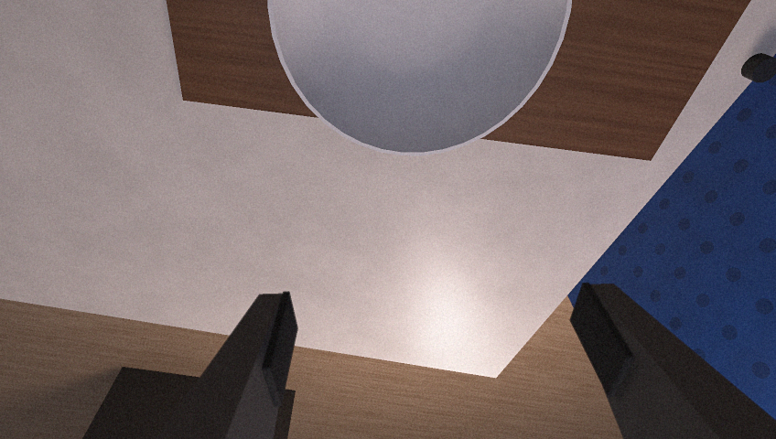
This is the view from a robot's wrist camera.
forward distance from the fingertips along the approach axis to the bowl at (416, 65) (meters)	0.255
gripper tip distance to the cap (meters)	0.376
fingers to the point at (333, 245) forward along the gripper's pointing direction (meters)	0.270
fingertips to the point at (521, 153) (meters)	0.303
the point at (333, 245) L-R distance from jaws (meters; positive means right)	-0.065
